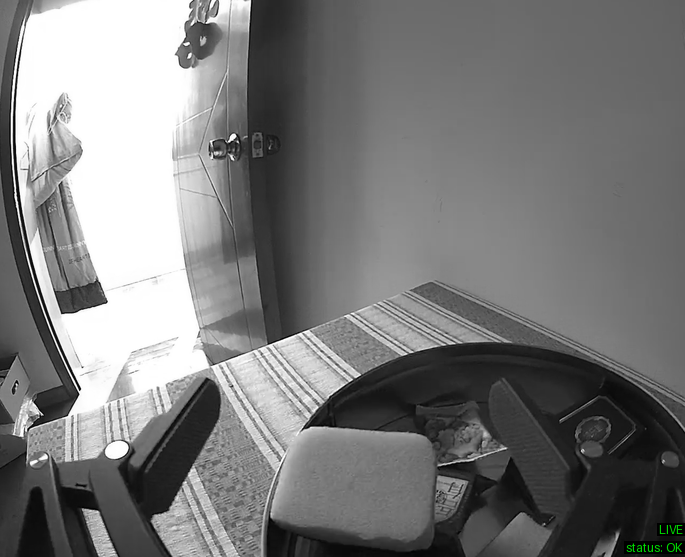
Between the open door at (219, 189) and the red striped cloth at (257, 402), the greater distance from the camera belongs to the open door.
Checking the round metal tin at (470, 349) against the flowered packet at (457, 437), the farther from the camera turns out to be the round metal tin.
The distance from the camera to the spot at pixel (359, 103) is 51.3 cm.
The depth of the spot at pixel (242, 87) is 57.8 cm.
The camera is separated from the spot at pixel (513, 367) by 21.1 cm.
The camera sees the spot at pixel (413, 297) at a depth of 44.0 cm.
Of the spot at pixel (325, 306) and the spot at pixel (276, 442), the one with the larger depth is the spot at pixel (325, 306).
